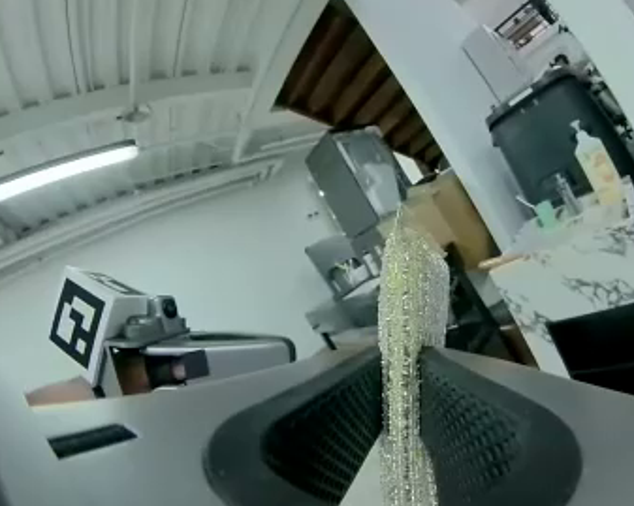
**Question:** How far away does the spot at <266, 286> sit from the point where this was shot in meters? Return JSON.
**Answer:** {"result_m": 3.65}

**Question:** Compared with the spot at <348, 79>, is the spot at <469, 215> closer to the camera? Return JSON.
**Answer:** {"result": true}

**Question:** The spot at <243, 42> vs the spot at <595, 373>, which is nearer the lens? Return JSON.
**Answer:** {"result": "spot at <595, 373>"}

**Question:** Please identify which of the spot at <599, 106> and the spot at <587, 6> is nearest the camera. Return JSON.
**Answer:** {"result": "spot at <587, 6>"}

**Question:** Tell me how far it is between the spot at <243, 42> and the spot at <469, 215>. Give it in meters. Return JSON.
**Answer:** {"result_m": 2.16}

